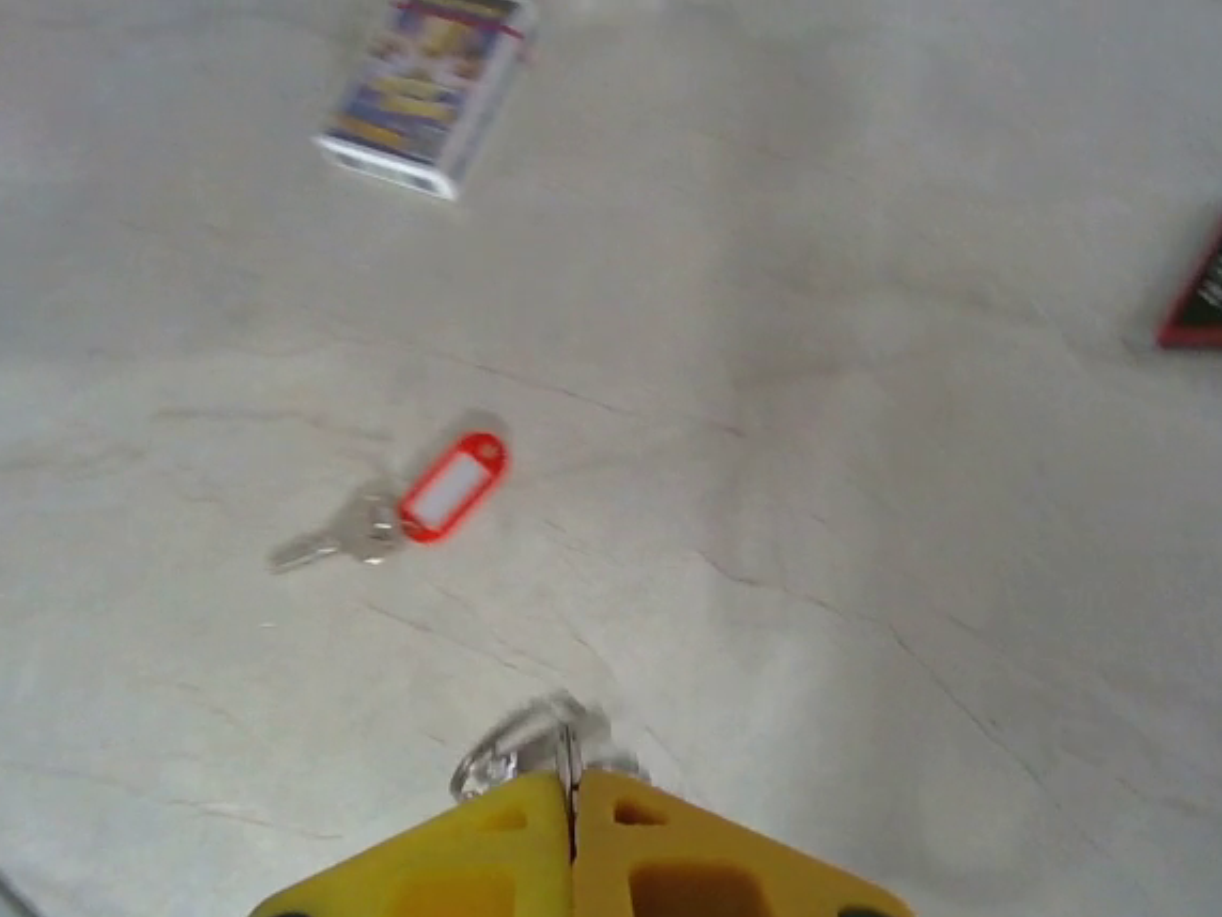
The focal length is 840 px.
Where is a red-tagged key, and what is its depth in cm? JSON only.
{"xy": [447, 492], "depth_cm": 31.0}
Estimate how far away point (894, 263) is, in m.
0.30
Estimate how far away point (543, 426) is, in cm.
31.2
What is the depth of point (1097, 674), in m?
0.26
